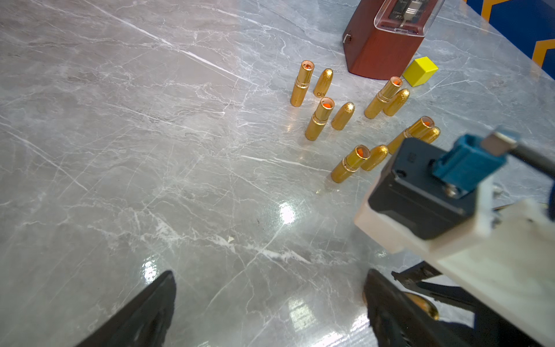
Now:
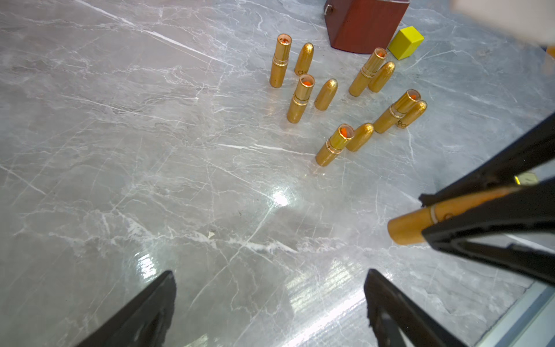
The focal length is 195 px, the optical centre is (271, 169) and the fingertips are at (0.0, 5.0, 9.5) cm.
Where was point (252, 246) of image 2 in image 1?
[268, 253]
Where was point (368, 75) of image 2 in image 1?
[383, 100]
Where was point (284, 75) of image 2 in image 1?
[304, 96]
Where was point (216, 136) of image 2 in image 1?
[239, 148]
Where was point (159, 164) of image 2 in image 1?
[187, 170]
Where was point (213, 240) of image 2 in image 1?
[232, 244]
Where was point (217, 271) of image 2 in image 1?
[234, 274]
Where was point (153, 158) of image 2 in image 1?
[182, 164]
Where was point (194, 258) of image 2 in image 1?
[214, 259]
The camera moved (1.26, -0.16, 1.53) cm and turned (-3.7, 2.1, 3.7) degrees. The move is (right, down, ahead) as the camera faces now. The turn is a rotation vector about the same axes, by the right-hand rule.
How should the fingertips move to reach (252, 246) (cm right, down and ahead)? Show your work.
In image 1: (268, 253)
Lens distortion: small
With the camera's turn undone = (268, 253) rotated by (3.7, -2.1, -3.7) degrees = (266, 239)
Disparity in x = 266 - 252 = 14 px
Pixels from centre = 266 - 271 = -5 px
Depth = (focal length · move right - pixels from centre · move ahead) / disparity = (195 · 1.26 - (-5) · 1.53) / 14 = (245.7 - (-7.65)) / 14 = 253.35 / 14 = 18.1 cm
Right of the camera ≈ -1.8 cm
Down from the camera ≈ 6.6 cm
From the fingertips = (right, down, depth) - fingertips = (-1.8, 6.6, 18.1) - (0.0, 5.0, 9.5) = (-1.8, 1.6, 8.6) cm
Is that point where the fingertips would close? no
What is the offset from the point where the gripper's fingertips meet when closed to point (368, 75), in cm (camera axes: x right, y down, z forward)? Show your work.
In image 1: (383, 100)
Lens distortion: small
With the camera's turn undone = (383, 100) rotated by (3.7, -2.1, -3.7) degrees = (371, 80)
Disparity in y = 80 - 75 = 5 px, too small to triangulate
Estimated depth ≈ 24.6 cm
Right of the camera ≈ 12.2 cm
Down from the camera ≈ -11.1 cm
From the fingertips = (right, down, depth) - fingertips = (12.2, -11.1, 24.6) - (0.0, 5.0, 9.5) = (12.2, -16.1, 15.1) cm
Is that point where the fingertips would close? no
